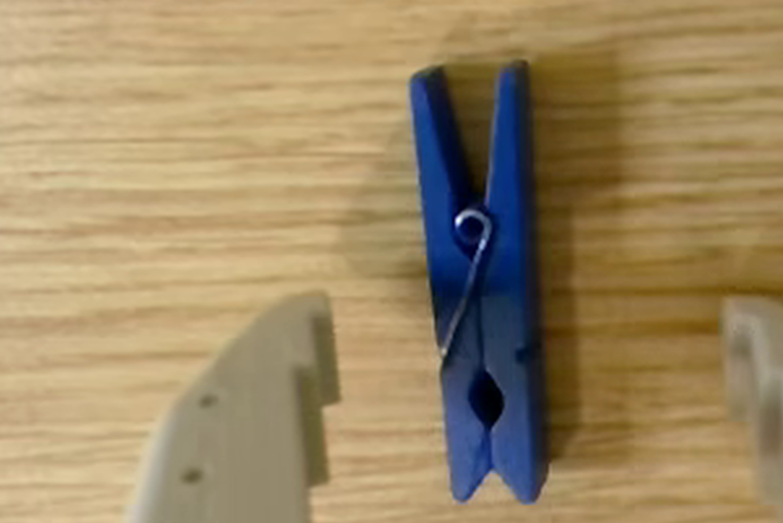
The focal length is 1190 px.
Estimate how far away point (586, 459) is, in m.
0.144
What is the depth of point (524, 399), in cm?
13.6
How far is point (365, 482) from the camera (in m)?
0.150
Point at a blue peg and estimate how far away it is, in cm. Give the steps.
Location: (485, 282)
Opposite edges: (429, 289), (540, 282)
Size in pixels = √((540 - 429)² + (289 - 282)²) = 111 px
True size ≈ 1.3 cm
Distance = focal length · true size / size in pixels = 1190 · 1.3 / 111 = 13.9 cm
